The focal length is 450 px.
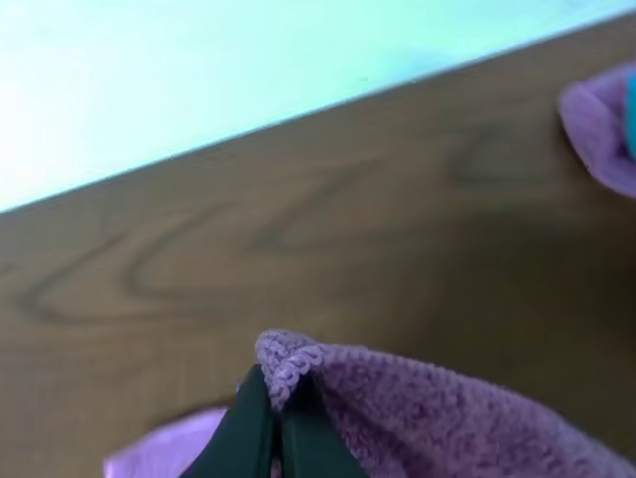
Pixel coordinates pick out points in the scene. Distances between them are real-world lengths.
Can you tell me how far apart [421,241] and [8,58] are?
0.32m

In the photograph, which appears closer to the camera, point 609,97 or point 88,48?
point 609,97

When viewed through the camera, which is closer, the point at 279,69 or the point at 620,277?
the point at 620,277

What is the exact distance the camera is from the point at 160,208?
341 millimetres

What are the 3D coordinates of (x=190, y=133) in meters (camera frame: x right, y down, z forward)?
(-0.109, -0.090, 0.370)

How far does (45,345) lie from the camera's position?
30.6 centimetres

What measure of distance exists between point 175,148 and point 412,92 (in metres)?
0.20

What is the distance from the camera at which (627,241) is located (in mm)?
249

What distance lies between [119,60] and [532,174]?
296mm

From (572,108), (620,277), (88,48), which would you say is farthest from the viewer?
(88,48)

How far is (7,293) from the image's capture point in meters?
0.34

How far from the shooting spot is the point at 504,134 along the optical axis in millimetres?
297

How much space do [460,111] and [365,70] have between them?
0.272 ft

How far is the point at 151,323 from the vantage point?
11.56 inches

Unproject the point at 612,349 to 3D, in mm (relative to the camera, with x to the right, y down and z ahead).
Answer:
(141, 53, 227)

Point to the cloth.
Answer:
(417, 403)

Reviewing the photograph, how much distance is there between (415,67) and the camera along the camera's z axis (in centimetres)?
35.2

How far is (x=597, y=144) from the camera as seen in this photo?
25.3 centimetres
